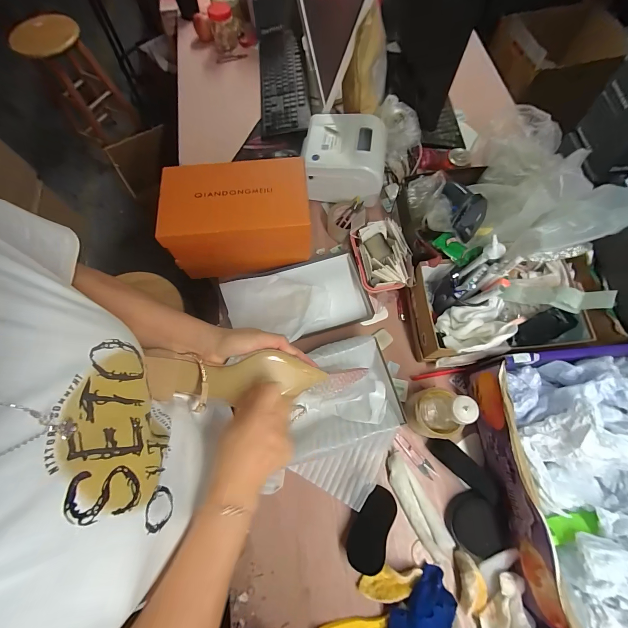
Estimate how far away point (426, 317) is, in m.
0.537
